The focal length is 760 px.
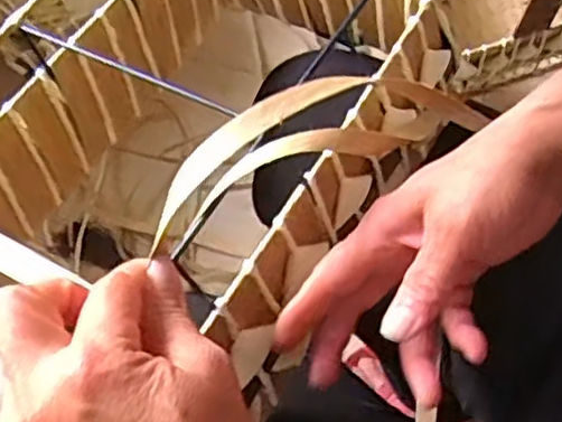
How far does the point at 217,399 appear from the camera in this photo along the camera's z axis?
0.984 feet

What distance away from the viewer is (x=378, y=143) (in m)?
0.39

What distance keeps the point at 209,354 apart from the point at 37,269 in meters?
0.11

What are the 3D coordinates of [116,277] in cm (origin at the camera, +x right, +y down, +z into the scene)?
(-6.4, 2.5, 32.6)

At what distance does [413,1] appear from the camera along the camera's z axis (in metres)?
0.47

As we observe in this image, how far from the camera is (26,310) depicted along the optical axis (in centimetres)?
31.0

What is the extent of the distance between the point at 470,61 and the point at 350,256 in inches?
23.95

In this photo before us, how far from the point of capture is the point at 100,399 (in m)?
0.28

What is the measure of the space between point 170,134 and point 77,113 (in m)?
0.51

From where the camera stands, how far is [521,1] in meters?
1.08

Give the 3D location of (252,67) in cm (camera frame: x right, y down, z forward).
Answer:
(-3.9, -20.4, 107.8)

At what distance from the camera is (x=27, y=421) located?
28.9 centimetres

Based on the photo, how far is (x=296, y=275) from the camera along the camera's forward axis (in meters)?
0.43

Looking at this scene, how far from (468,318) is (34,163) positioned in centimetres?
30.2

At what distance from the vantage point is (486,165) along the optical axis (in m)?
0.34

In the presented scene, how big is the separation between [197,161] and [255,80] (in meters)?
0.77

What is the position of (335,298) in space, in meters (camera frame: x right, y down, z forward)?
(0.028, 0.042, 0.383)
